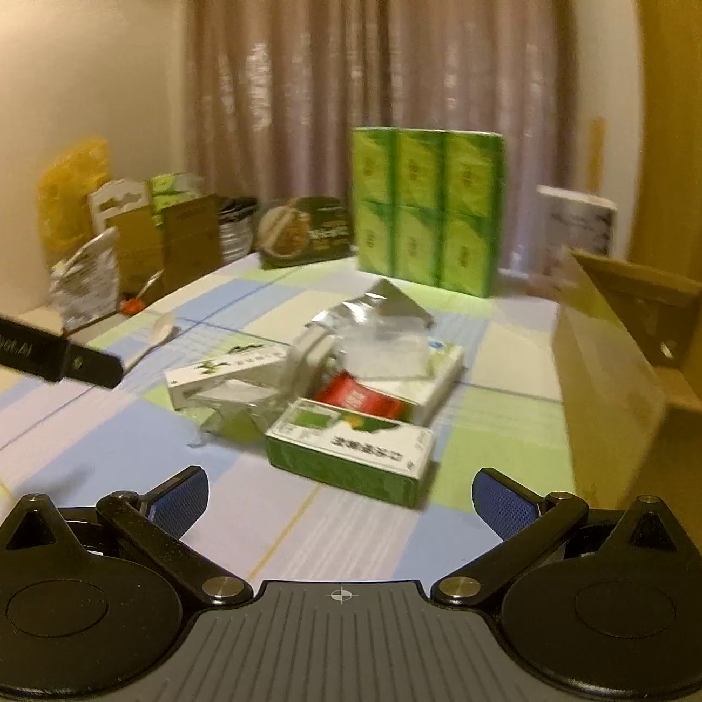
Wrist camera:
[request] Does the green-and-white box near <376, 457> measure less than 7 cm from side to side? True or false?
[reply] True
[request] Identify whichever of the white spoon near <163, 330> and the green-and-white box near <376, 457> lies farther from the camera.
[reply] The white spoon
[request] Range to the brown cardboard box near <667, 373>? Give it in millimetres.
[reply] 406 mm
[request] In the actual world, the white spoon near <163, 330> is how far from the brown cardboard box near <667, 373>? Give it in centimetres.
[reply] 68.3 cm
